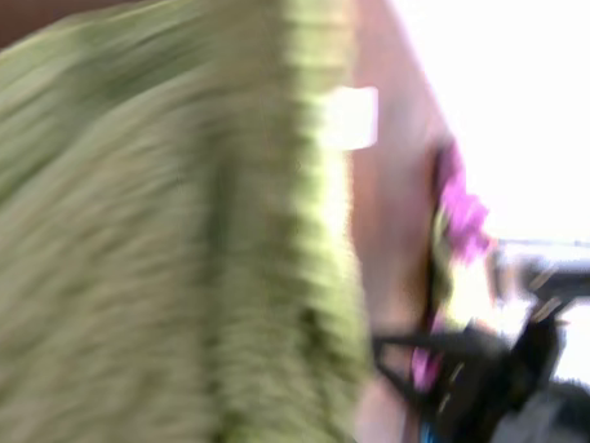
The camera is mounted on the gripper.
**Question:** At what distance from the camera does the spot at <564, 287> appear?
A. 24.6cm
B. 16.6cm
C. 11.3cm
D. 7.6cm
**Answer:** A

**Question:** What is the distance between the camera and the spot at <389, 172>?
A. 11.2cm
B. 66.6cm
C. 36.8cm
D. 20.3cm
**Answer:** C

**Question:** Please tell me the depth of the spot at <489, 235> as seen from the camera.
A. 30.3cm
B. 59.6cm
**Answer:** B

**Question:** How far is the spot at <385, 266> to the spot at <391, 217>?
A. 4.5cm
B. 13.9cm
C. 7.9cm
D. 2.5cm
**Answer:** A

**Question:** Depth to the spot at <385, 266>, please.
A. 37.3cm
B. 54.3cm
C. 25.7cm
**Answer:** A

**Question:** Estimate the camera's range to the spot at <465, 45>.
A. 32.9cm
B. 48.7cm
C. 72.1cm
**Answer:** B

